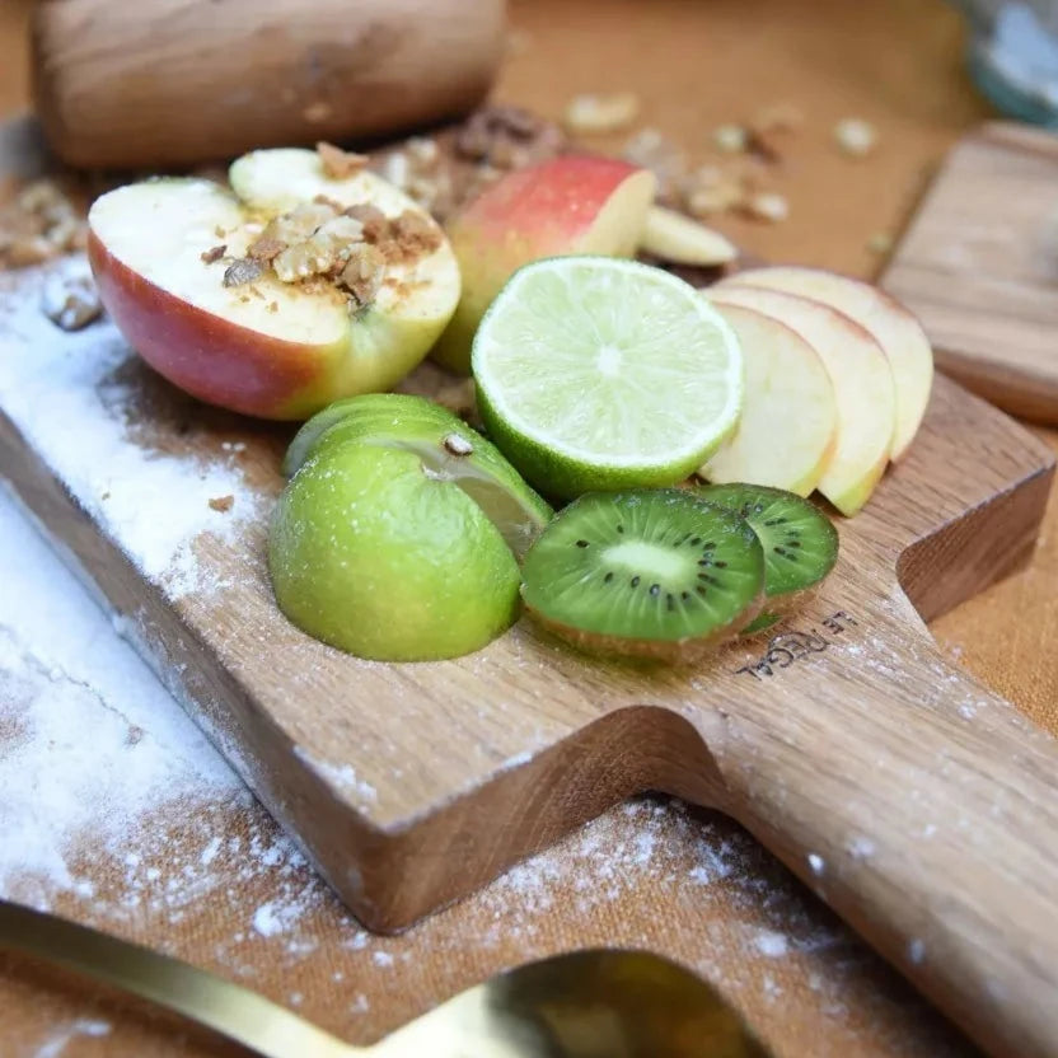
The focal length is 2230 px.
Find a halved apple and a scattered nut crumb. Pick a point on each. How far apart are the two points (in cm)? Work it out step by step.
Halved apple: at (263, 310), depth ~ 41.5 cm
Scattered nut crumb: at (600, 112), depth ~ 58.9 cm
Difference in the image plane ~ 9.7 cm
Depth difference = 58.9 - 41.5 = 17.4 cm
Distance = sqrt(difference in the image plane**2 + depth difference**2) = sqrt(9.7**2 + 17.4**2) = 19.9 cm
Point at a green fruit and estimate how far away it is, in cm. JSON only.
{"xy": [604, 374], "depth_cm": 40.9}
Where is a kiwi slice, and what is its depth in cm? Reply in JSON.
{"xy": [646, 575], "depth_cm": 38.1}
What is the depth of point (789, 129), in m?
0.592
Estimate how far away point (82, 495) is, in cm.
41.7
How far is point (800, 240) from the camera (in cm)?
54.8
